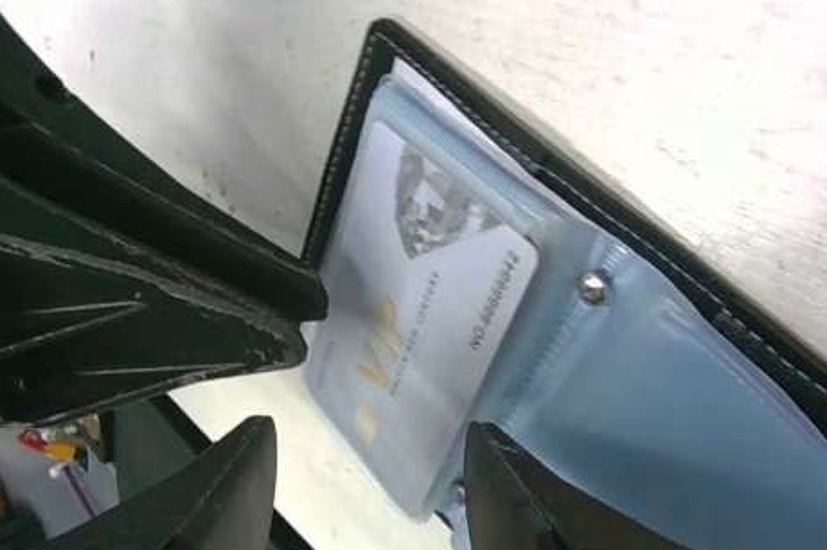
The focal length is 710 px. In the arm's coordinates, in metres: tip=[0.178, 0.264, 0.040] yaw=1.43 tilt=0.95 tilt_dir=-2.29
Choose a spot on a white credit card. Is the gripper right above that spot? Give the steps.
White credit card: at (428, 275)
Going straight down, the gripper lands at: (446, 400)
Offset right in the picture: about -0.006 m
Offset up in the picture: about 0.028 m
Picture right, in the arm's axes = (cos(yaw), sin(yaw)) = (cos(1.43), sin(1.43)) = (0.140, 0.990)
Picture up, in the arm's axes = (-sin(yaw), cos(yaw)) = (-0.990, 0.140)
Move = offset right * picture right + offset up * picture up = -0.006 * (0.140, 0.990) + 0.028 * (-0.990, 0.140) = (-0.029, -0.002) m
Target = tip + move = (0.178, 0.264) + (-0.029, -0.002) = (0.149, 0.262) m
Distance to move = sqrt((-0.029)^2 + (-0.002)^2) = 0.029 m
Lined up (within 0.02 m)? 0.029 >= 0.02, so no
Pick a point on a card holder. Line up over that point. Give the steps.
Card holder: at (624, 387)
Going straight down, the gripper lands at: (446, 400)
Offset right in the picture: about 0.040 m
Offset up in the picture: about 0.017 m
Picture right, in the arm's axes = (cos(yaw), sin(yaw)) = (cos(1.43), sin(1.43)) = (0.140, 0.990)
Picture up, in the arm's axes = (-sin(yaw), cos(yaw)) = (-0.990, 0.140)
Move = offset right * picture right + offset up * picture up = 0.040 * (0.140, 0.990) + 0.017 * (-0.990, 0.140) = (-0.011, 0.042) m
Target = tip + move = (0.178, 0.264) + (-0.011, 0.042) = (0.167, 0.306) m
Distance to move = sqrt((-0.011)^2 + 0.042^2) = 0.043 m
Already lined up (within 0.02 m)? 0.043 >= 0.02, so no
